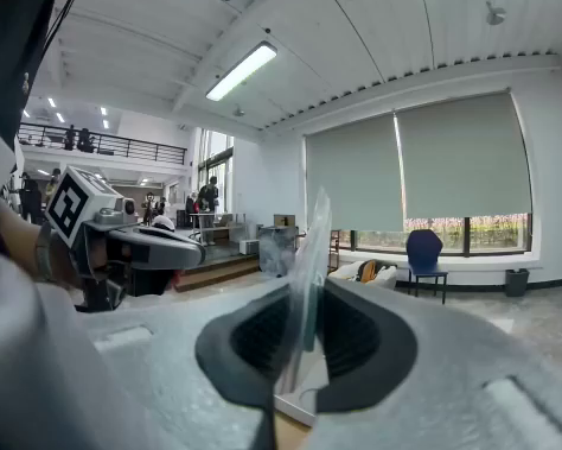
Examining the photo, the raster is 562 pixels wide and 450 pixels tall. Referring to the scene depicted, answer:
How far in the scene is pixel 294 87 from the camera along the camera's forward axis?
217.5 centimetres

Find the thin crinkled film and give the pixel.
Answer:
(310,246)

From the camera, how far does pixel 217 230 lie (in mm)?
4552

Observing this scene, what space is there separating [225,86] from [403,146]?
8.441 ft

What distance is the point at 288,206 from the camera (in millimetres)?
3546

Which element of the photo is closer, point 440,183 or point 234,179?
point 440,183

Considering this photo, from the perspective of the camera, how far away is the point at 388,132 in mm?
2159

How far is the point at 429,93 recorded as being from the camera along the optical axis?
1.523m

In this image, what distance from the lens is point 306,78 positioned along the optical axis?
77.64 inches

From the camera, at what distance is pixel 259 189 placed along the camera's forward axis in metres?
4.164

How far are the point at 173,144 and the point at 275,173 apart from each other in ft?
16.881

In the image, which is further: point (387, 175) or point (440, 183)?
point (387, 175)

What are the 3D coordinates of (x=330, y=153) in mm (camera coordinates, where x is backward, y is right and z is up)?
(-2937, 873, 1269)

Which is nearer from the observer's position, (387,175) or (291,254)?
(387,175)

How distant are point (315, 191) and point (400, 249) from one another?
1.777m

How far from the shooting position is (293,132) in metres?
3.308

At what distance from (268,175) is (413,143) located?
2.932 metres

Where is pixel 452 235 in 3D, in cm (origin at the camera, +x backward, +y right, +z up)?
(-183.1, 231.9, -26.5)
